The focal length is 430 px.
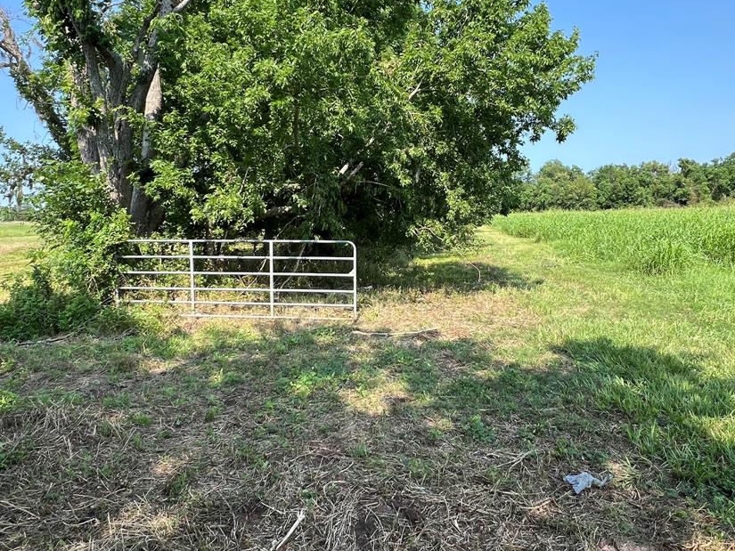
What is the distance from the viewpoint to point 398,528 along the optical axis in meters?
2.39

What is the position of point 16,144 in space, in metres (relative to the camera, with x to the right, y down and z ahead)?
(-6.86, -2.58, 8.37)

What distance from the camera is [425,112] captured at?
7750 millimetres

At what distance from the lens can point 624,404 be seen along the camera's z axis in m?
3.58

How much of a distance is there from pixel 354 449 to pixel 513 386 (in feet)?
5.77

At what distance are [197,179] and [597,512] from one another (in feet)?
27.1

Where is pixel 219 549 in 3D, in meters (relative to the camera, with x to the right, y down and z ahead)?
(-0.73, 1.34, 2.22)

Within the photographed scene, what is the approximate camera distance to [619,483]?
269 cm

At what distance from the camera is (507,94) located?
7.48 metres

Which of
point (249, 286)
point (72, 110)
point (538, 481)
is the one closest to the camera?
point (538, 481)

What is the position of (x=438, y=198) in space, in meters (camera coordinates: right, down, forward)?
(1.42, -1.54, 8.54)

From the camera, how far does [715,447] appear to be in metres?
2.94

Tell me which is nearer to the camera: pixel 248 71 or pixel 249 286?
pixel 248 71

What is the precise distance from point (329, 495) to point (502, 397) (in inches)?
74.0

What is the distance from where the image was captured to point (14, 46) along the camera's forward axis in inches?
305

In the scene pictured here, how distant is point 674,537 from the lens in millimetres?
2287

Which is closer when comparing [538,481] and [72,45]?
[538,481]

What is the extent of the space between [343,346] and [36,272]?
4.68 m

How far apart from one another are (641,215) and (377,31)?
57.8ft

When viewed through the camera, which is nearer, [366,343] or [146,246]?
[366,343]

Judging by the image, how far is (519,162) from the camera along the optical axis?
8834 millimetres

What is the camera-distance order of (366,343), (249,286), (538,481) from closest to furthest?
(538,481)
(366,343)
(249,286)

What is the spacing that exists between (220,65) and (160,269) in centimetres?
354
